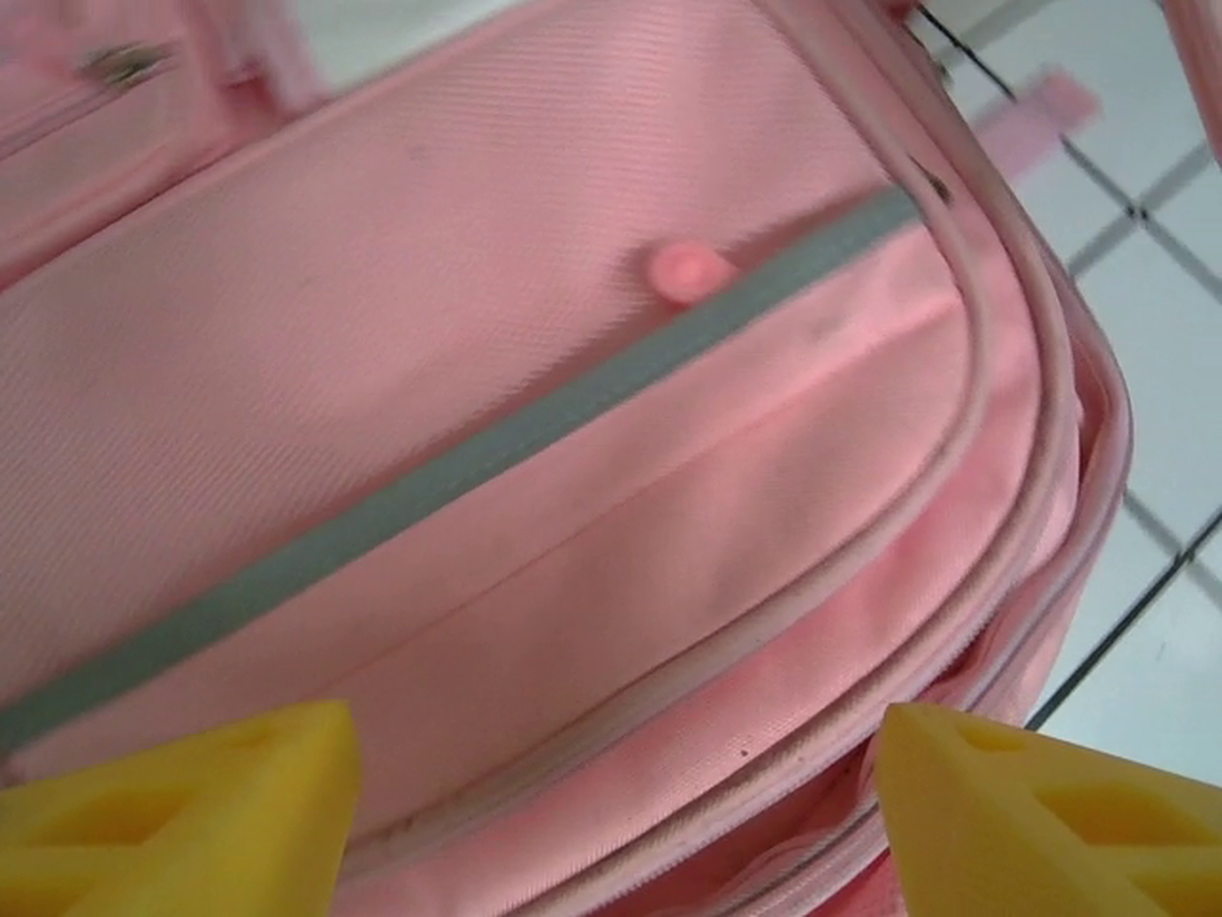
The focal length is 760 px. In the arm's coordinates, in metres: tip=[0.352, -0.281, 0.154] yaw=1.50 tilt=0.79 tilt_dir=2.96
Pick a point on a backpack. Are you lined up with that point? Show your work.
Backpack: pixel (600, 392)
Where the gripper would land if it went straight down: (588, 730)
Error right in the image ≈ 0.001 m
Error up in the image ≈ 0.061 m
Image right, in the arm's axes = (cos(yaw), sin(yaw)) = (cos(1.50), sin(1.50)) = (0.071, 0.997)
Image up, in the arm's axes = (-sin(yaw), cos(yaw)) = (-0.997, 0.071)
Move = error right × image right + error up × image up = 0.001 × (0.071, 0.997) + 0.061 × (-0.997, 0.071) = (-0.061, 0.005) m
Target = tip + move = (0.352, -0.281) + (-0.061, 0.005) = (0.291, -0.276) m
Distance to move = √((-0.061)² + 0.005²) = 0.061 m
Lined up (within 0.02 m)? 0.061 ≥ 0.02, so no
